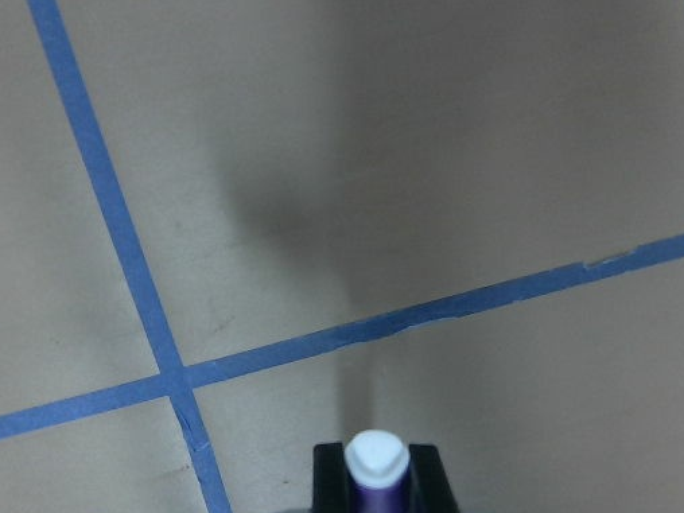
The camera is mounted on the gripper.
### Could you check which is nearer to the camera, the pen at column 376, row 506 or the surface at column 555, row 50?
The pen at column 376, row 506

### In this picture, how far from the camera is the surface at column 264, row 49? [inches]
Approximately 9.3 inches

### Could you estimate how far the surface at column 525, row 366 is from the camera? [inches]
Approximately 10.7 inches

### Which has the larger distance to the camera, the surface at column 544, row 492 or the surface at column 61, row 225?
The surface at column 544, row 492

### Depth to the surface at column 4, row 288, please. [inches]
Approximately 9.8 inches

